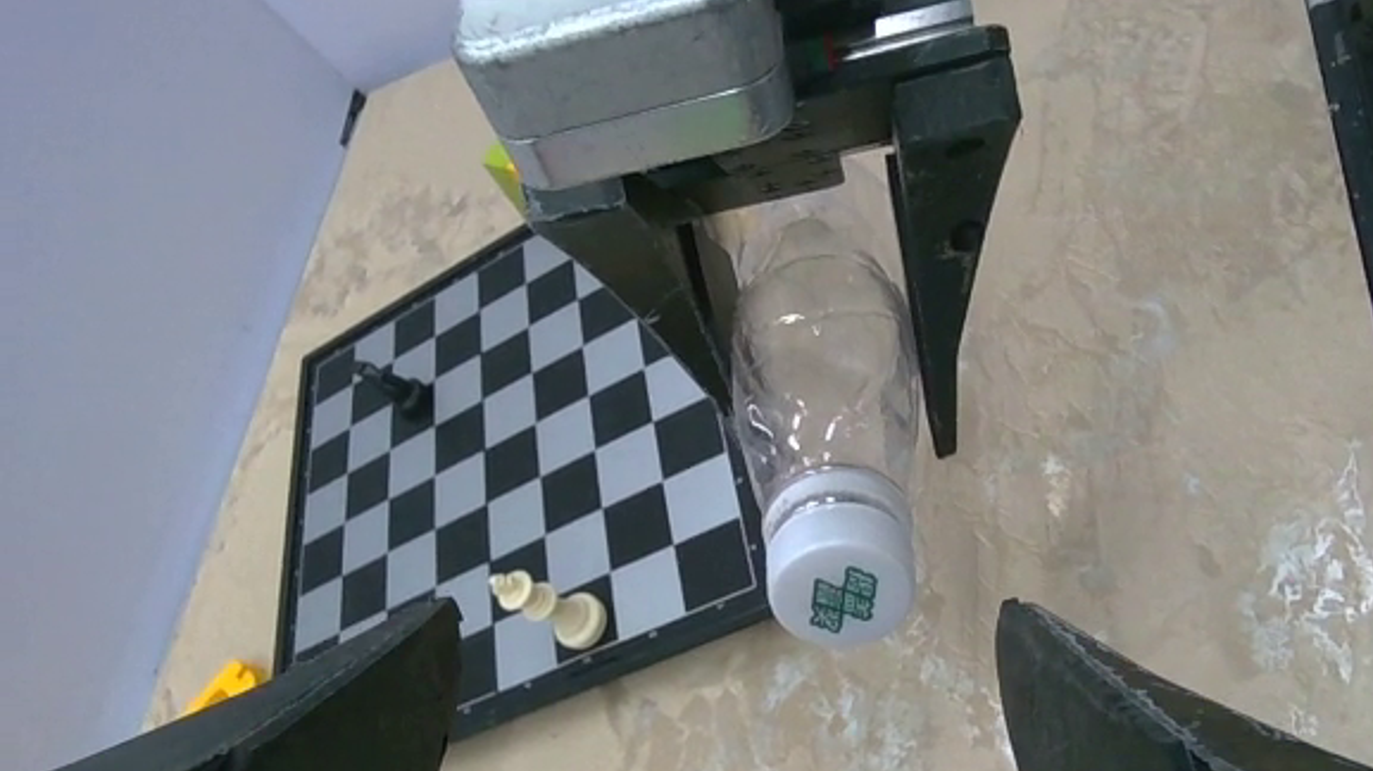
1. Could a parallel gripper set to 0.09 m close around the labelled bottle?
Yes
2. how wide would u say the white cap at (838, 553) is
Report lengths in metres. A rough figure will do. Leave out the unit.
0.03
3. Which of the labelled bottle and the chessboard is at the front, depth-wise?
labelled bottle
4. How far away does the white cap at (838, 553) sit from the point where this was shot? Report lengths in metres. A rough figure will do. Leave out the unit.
0.18
